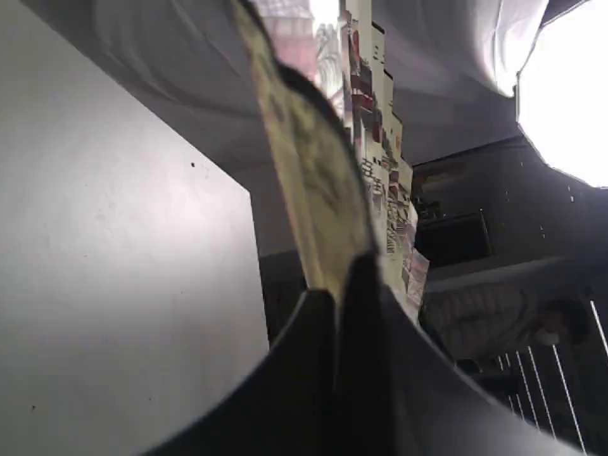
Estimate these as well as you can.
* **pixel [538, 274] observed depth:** 461.3 cm
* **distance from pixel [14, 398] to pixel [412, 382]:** 28.0 cm
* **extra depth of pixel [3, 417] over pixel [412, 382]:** 21.1 cm
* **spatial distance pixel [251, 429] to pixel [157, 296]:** 41.6 cm
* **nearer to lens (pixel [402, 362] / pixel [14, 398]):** pixel [402, 362]
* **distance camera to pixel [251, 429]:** 6.8 cm
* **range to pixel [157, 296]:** 46.8 cm
